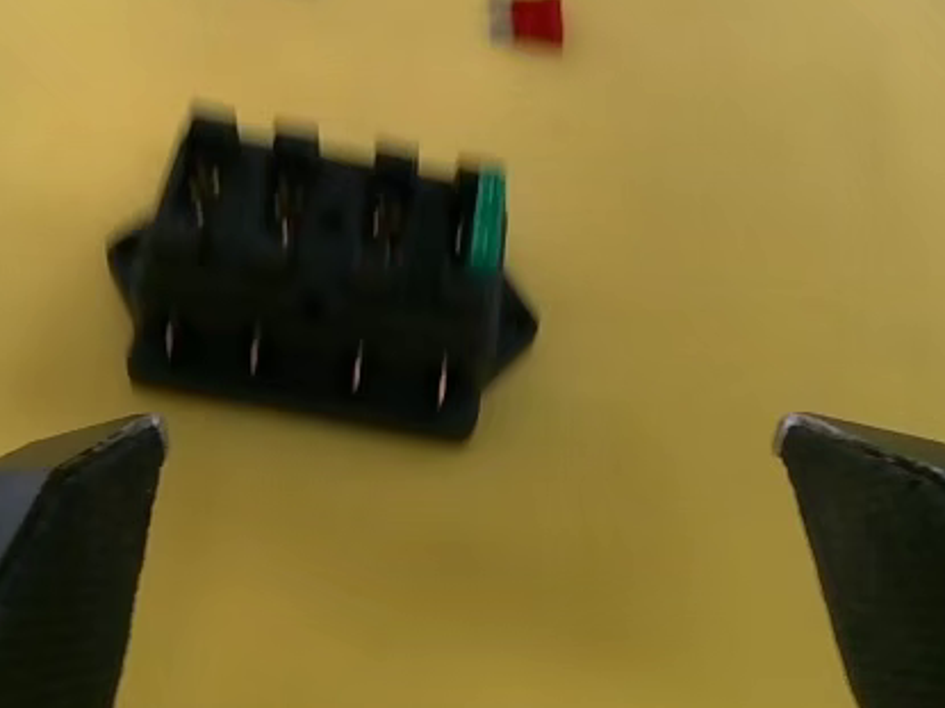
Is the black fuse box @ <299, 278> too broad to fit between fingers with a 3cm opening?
Yes.

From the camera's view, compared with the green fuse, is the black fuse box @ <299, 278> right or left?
Left.

